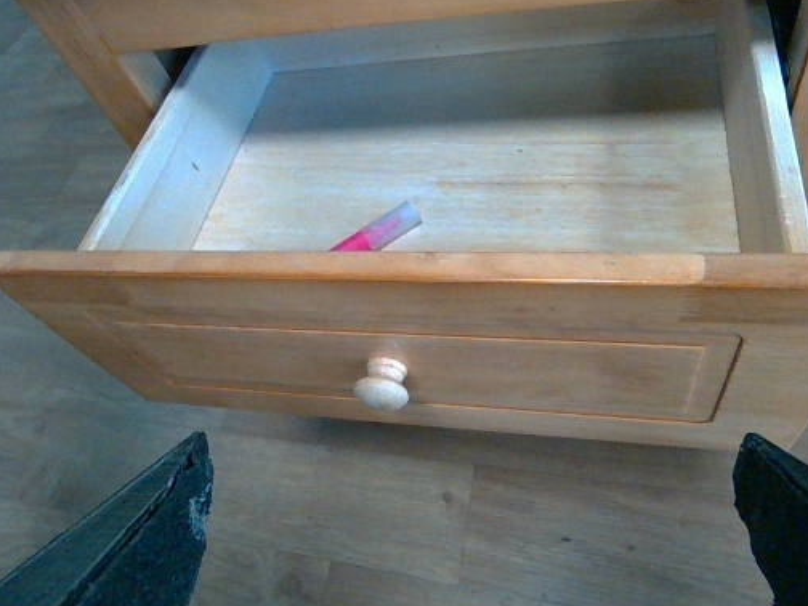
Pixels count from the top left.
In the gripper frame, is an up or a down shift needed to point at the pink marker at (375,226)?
Down.
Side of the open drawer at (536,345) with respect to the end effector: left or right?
Right.
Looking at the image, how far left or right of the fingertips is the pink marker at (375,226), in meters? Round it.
0.03 meters left.
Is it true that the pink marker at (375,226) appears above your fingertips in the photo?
Yes.
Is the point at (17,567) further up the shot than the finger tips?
No.
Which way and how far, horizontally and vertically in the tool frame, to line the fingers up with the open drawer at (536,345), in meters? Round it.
0.04 meters right; 0.07 meters down.
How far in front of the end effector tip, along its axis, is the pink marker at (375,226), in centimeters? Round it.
About 29 centimeters.
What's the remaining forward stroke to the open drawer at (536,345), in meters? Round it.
About 0.14 meters.
